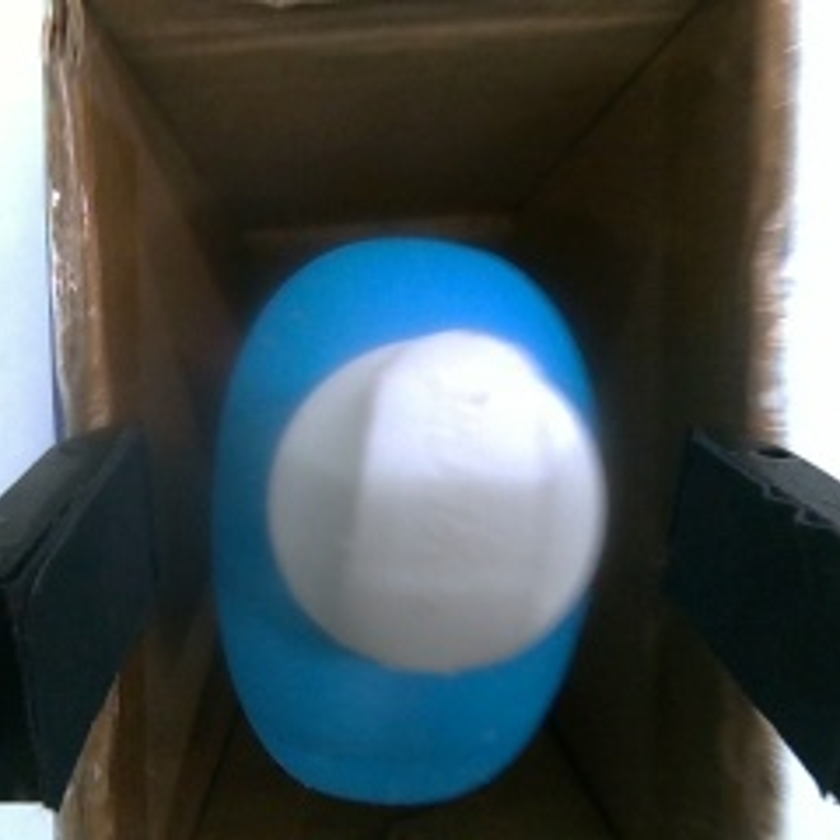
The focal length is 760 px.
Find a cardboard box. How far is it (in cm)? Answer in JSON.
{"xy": [551, 131], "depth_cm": 16.8}
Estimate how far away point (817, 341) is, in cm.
26.4
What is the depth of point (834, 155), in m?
0.263
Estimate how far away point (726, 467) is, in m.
0.084
